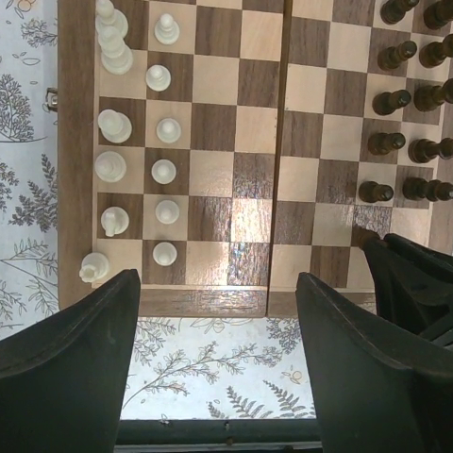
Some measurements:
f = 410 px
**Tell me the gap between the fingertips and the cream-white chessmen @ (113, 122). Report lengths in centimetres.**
15.0 cm.

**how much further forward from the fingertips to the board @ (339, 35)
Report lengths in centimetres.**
19.6 cm.

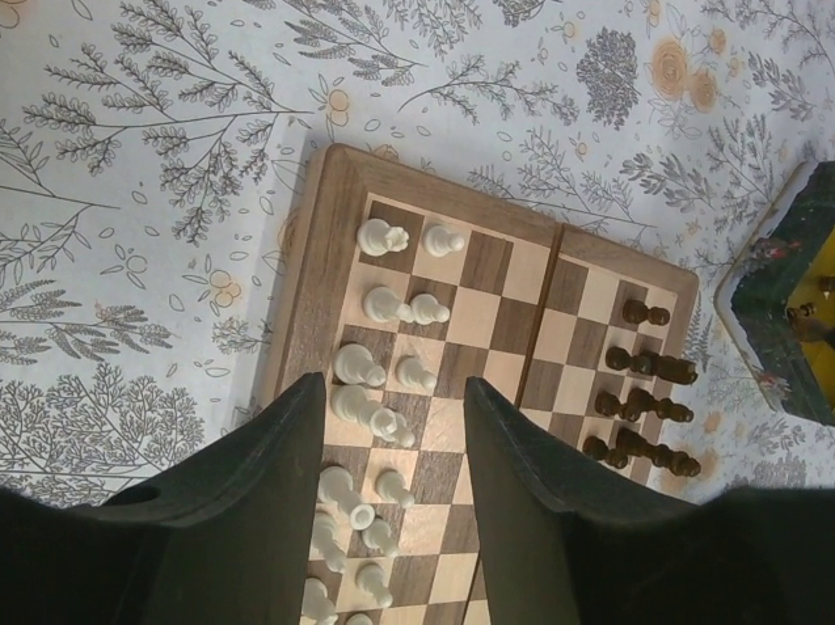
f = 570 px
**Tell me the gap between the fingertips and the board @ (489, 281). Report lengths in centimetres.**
17.3 cm.

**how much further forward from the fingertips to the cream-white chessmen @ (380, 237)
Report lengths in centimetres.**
11.7 cm.

